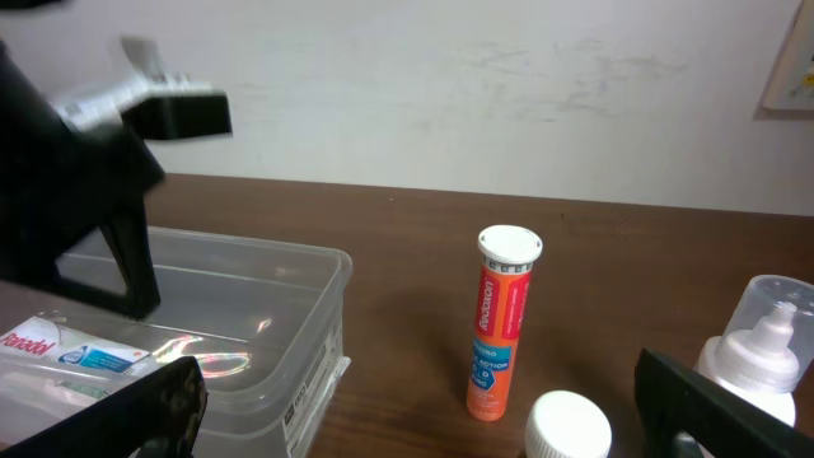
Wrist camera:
<question>If the picture were reflected across its vertical centre line, is the white bottle at (753, 360) then to the left or right of the white cap at (566, 426)? Format: JSON</question>
<answer>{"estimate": "left"}</answer>
<question>Which one, the white bottle at (753, 360) or the white cap at (566, 426), is not the leftmost of the two? Format: JSON</question>
<answer>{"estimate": "the white bottle"}</answer>
